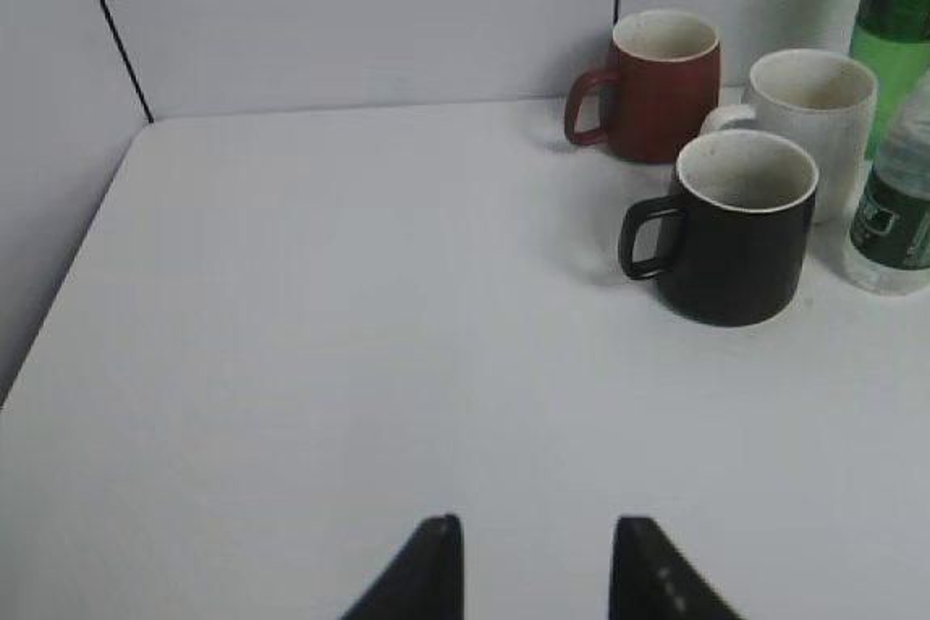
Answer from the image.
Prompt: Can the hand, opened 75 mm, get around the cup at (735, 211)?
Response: nope

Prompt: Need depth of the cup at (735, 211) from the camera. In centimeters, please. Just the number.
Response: 43.5

